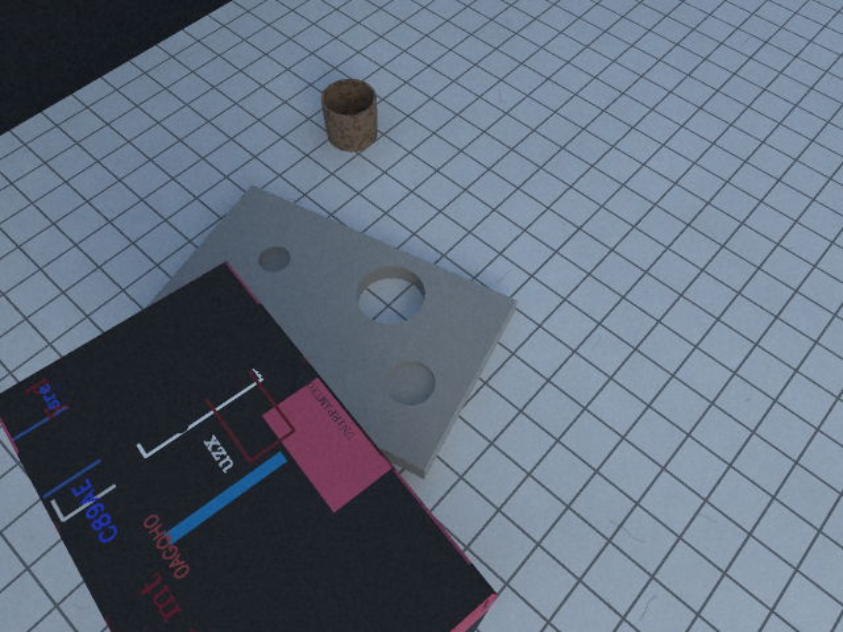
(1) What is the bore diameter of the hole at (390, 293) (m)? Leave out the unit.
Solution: 0.034
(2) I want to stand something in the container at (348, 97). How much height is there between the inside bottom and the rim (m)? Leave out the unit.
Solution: 0.023
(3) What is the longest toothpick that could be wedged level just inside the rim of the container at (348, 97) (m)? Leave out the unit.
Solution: 0.028
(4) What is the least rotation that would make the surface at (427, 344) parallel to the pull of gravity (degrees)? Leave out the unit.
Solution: 90
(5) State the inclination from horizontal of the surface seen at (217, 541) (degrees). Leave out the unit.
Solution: 0
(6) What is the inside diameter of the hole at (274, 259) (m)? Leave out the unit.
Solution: 0.016
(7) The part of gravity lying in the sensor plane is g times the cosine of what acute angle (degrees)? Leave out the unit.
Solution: 59
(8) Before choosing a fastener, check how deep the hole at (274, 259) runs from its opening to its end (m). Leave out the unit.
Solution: 0.005
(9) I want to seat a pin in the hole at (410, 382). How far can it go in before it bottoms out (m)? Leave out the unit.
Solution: 0.003
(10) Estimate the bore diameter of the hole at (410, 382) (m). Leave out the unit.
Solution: 0.023
